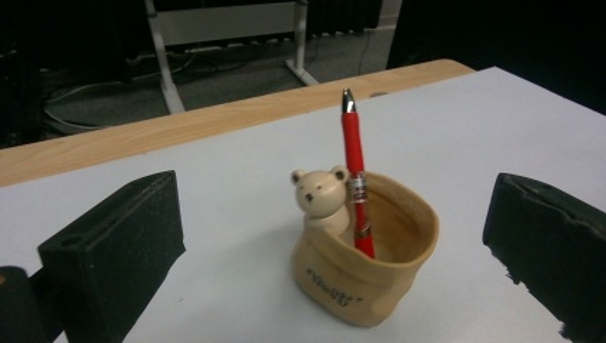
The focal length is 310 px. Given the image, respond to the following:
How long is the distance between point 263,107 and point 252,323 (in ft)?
1.015

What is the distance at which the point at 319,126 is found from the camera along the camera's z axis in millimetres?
385

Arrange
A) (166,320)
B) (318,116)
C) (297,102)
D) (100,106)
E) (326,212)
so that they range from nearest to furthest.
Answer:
(326,212), (166,320), (318,116), (297,102), (100,106)

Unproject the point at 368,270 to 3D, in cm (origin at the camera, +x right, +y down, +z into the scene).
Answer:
(3.4, 5.2, 16.4)

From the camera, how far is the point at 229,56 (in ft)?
6.583

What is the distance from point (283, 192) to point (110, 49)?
1.456 m

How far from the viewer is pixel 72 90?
5.271 ft

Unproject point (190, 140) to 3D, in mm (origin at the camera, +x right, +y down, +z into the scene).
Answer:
(-138, -38, 381)

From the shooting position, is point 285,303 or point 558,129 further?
point 558,129

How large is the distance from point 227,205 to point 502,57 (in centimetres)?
106.0

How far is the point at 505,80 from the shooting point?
1.703 ft

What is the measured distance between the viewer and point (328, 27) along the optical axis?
236.6 cm

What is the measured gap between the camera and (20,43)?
136.5 cm

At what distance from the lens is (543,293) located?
7.1cm

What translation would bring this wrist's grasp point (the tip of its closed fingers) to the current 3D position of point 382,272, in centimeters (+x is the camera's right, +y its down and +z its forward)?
(3.2, 4.5, 4.7)

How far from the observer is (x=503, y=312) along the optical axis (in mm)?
224

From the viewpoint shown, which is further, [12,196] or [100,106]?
[100,106]

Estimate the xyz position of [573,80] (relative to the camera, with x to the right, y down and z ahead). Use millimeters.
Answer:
(695, -234, 790)

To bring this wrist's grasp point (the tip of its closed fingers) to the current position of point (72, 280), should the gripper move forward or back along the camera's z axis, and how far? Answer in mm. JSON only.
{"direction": "back", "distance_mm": 57}

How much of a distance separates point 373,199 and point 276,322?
107 mm

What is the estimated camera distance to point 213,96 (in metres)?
1.631

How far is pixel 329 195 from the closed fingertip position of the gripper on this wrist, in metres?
0.049

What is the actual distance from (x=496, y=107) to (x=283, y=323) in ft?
1.408

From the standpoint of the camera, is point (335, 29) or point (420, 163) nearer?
point (420, 163)

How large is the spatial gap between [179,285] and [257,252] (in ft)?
0.202

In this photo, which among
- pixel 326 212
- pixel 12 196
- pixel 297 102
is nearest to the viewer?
pixel 326 212

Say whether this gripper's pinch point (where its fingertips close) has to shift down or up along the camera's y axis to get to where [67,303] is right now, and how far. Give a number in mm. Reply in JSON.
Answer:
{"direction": "down", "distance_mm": 17}
